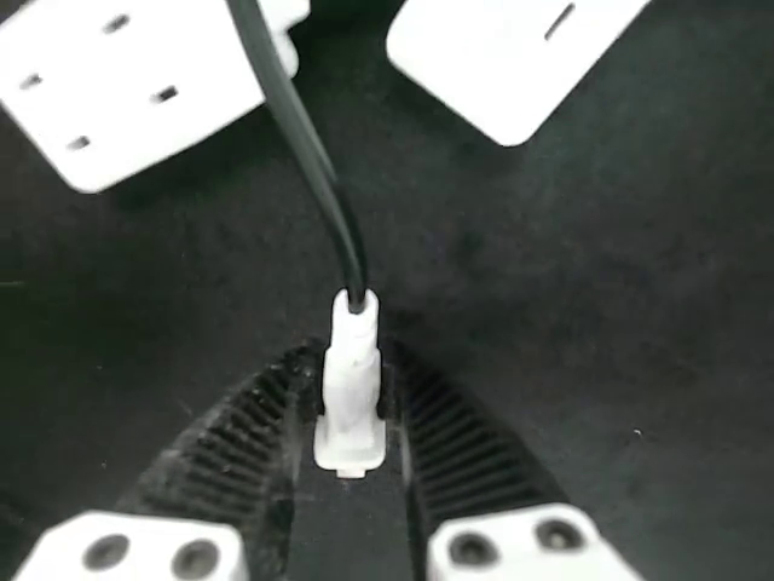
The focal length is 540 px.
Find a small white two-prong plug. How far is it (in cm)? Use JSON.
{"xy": [348, 392], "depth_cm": 12.0}
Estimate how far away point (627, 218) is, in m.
0.118
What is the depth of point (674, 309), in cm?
13.0
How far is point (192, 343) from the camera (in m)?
0.146
